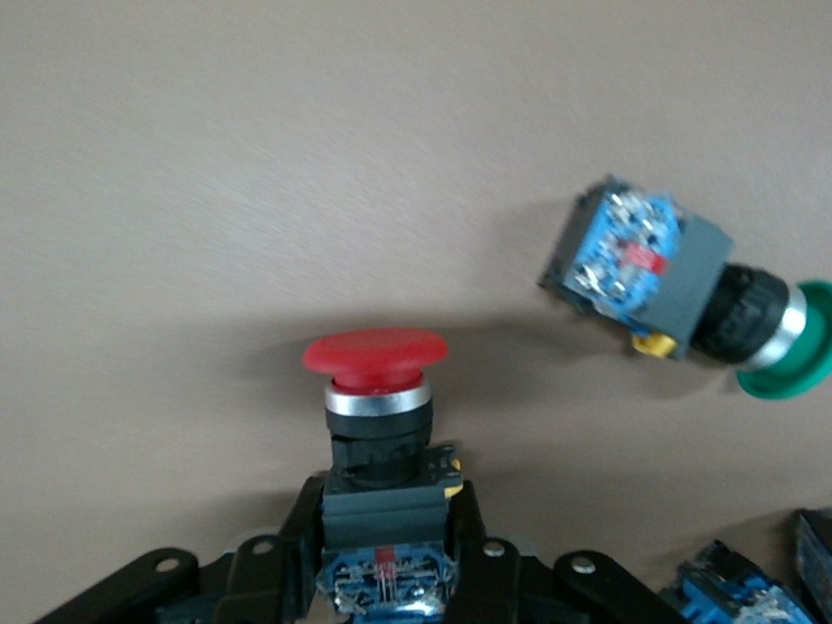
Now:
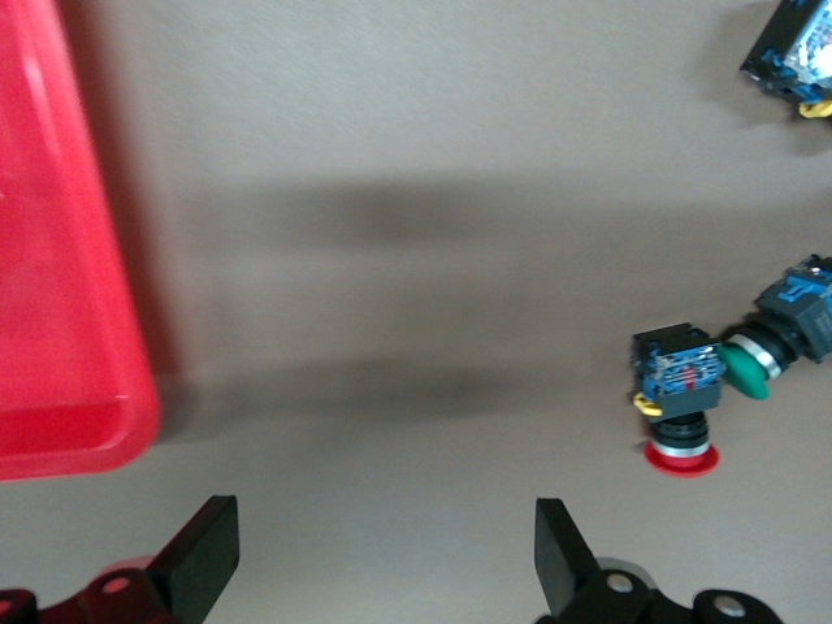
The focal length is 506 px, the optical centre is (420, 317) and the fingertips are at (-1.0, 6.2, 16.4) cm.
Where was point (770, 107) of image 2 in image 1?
[593, 333]
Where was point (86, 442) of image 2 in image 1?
out of view
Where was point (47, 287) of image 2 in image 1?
out of view
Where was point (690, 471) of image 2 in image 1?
out of view
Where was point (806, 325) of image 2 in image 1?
out of view
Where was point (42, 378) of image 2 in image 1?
out of view
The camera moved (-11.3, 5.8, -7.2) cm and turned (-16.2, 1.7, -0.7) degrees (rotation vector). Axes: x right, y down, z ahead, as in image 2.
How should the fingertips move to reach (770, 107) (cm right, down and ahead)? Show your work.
Same point in image 1: (593, 333)
Lens distortion: small
With the camera's turn undone = (593, 333) rotated by (16.2, -1.7, 0.7) degrees = (582, 190)
Shift in x = 582 − 770 = -188 px
Pixels from centre = 582 − 420 = 162 px
Depth = (focal length × move right − pixels from centre × move ahead) / shift = (506 × (-11.3) − 162 × (-7.2)) / (-188) = (-5717.8 − (-1166.4)) / (-188) = -4551.4 / (-188) = 24.2 cm
Right of the camera ≈ 17.0 cm
Down from the camera ≈ -10.2 cm
Offset = (right, down, depth) − fingertips = (17.0, -10.2, 24.2) − (-1.0, 6.2, 16.4) = (18.0, -16.4, 7.8) cm
If I closed now, would that point be between the fingertips? no
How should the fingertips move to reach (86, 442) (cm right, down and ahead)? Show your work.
Same point in image 1: out of view, so can't triangulate
Estimated depth ≈ 24.0 cm
Right of the camera ≈ -16.0 cm
Down from the camera ≈ 6.0 cm
Offset = (right, down, depth) − fingertips = (-16.0, 6.0, 24.0) − (-1.0, 6.2, 16.4) = (-15.0, -0.2, 7.6) cm
If I closed now, would that point be between the fingertips? no
